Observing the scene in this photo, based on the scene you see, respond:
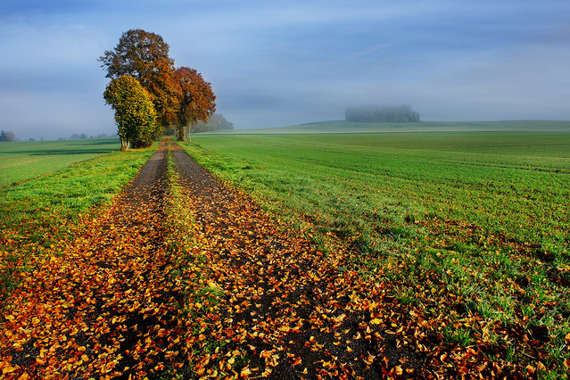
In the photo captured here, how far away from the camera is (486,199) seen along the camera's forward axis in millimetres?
14016

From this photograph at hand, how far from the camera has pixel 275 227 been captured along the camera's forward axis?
10.0 metres

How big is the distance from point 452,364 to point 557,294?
358 centimetres

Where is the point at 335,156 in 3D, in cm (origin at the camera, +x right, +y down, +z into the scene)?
(688, -453, 3769)

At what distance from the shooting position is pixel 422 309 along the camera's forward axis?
214 inches

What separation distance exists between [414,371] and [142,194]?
48.0ft

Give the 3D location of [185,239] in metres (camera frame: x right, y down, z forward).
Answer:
(-3.05, 1.51, 8.50)

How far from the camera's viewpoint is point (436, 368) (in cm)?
410

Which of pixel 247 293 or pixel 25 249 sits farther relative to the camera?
pixel 25 249

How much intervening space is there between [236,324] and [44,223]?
9.36m

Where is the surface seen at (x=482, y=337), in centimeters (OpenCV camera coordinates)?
(328, 246, 464)

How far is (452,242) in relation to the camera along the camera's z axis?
8.43m

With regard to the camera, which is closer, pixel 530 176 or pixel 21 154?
pixel 530 176

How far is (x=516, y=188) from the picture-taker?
16250 millimetres

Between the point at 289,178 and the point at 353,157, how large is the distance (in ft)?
63.6

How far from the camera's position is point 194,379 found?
12.8 feet

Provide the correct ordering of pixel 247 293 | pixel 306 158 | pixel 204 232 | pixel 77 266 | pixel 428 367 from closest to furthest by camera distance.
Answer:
pixel 428 367 → pixel 247 293 → pixel 77 266 → pixel 204 232 → pixel 306 158

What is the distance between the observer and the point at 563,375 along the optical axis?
3863 mm

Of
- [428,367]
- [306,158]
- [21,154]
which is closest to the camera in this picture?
[428,367]

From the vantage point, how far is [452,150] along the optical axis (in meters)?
49.0

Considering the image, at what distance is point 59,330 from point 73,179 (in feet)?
54.1

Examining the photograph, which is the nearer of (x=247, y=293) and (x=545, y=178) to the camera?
(x=247, y=293)

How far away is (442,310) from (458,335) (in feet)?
2.64
